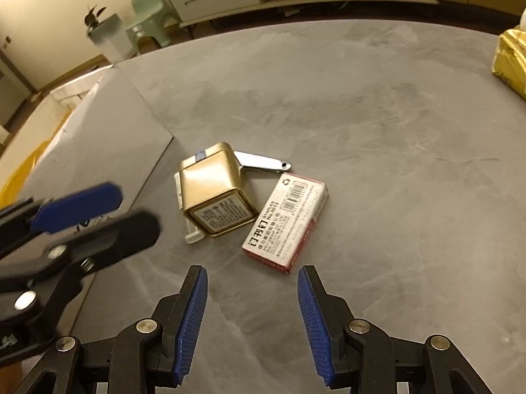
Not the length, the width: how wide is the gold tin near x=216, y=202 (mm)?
I'd estimate 49mm.
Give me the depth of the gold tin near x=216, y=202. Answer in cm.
Roughly 19.6cm from the viewpoint.
